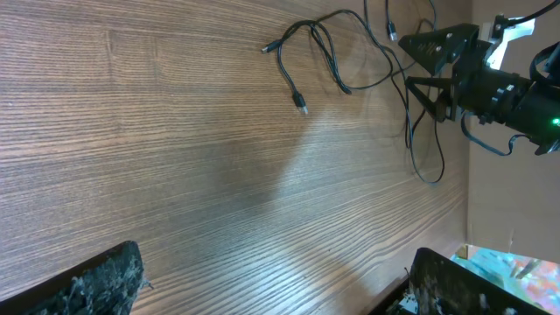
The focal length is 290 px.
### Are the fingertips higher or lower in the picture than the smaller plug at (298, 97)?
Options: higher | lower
lower

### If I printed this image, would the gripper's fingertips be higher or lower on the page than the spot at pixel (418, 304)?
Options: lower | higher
higher

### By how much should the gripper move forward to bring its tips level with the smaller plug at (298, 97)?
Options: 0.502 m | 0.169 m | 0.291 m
0.291 m

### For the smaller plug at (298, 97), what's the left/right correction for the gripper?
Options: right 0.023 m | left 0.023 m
right 0.023 m

